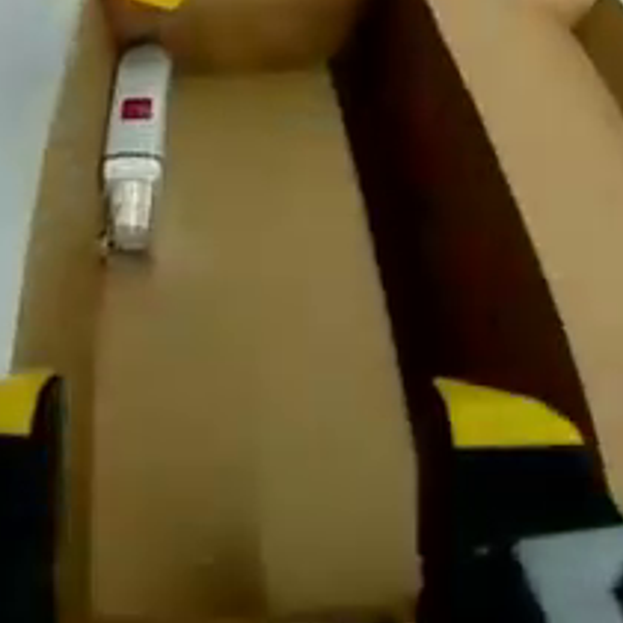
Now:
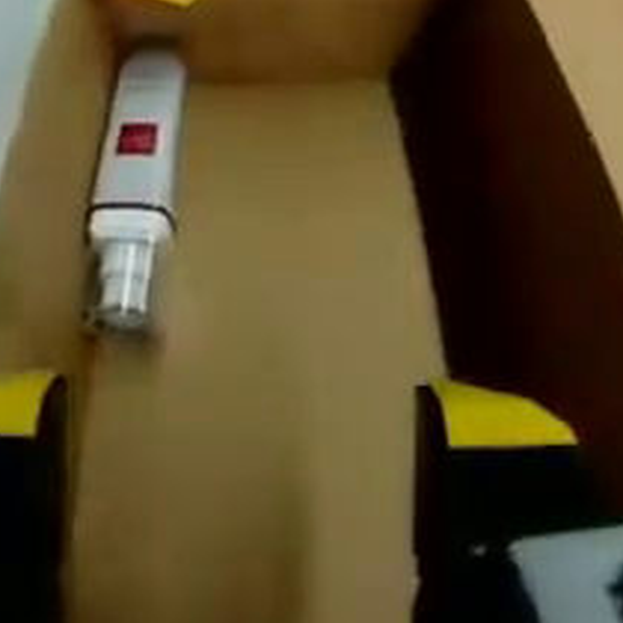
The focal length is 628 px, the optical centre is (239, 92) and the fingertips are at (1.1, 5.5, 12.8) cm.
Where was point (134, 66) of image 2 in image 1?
[132, 54]
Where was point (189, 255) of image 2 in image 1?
[177, 199]
